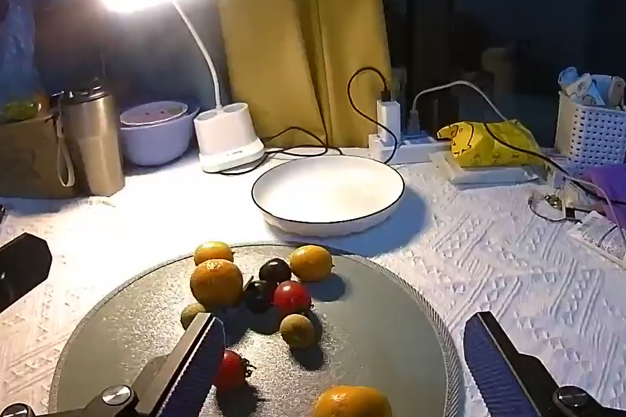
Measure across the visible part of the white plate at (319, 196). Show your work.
Physical size: about 17.5 cm
Edges: (255, 202), (404, 188)
Apparent size = sqrt((404 - 255)^2 + (202 - 188)^2) = 150 px
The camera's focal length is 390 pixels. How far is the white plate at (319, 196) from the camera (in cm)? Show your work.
Distance = focal length * physical size / apparent size = 390 * 17.5 / 150 = 45.5 cm
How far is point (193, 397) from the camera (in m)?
0.083
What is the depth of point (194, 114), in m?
0.575
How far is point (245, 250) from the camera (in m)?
0.390
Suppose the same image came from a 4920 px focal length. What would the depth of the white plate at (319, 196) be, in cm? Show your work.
Distance = focal length * physical size / apparent size = 4920 * 17.5 / 150 = 574.0 cm
